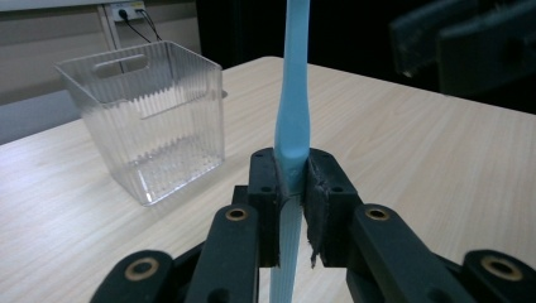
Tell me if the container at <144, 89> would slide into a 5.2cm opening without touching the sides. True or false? False
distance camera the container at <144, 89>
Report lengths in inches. Approximately 11.2in
